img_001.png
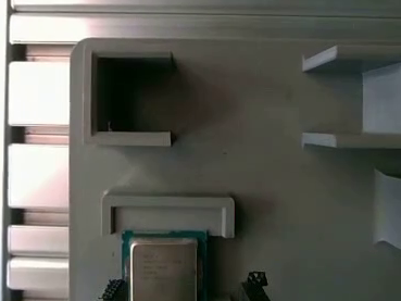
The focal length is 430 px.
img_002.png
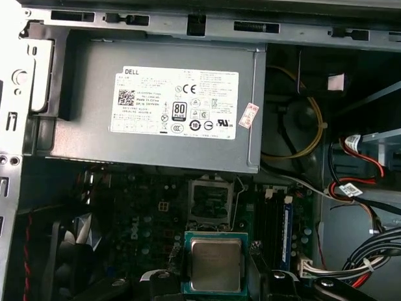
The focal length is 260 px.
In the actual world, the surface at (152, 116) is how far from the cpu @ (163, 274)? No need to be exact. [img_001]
About 7cm apart.

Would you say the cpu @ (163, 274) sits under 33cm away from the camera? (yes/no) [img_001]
yes

